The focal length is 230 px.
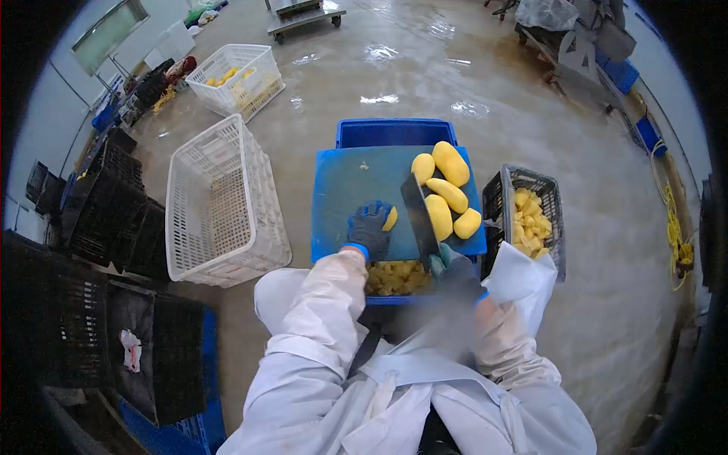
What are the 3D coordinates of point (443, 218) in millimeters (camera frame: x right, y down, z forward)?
(193, -35, 541)

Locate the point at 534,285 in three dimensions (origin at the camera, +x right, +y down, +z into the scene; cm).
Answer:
(34.2, 10.7, 36.7)

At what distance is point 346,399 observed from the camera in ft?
0.69

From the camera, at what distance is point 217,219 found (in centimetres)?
93.7

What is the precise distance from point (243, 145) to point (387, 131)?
486 mm

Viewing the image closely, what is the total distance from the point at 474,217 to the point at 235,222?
3.100 feet

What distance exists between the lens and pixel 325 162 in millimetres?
647

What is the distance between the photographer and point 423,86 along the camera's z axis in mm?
1068

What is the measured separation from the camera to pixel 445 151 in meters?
0.59

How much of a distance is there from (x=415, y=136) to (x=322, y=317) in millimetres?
605

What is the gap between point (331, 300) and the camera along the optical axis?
1.090 feet

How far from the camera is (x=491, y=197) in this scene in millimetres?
824

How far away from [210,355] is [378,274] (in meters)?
0.78

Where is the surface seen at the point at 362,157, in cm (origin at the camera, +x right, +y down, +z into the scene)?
(-0.4, -21.7, 64.7)

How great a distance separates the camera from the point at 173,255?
603mm

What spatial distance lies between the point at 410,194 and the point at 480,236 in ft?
0.74

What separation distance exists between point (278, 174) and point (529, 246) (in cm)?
112.3

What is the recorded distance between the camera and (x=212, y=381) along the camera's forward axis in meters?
0.71
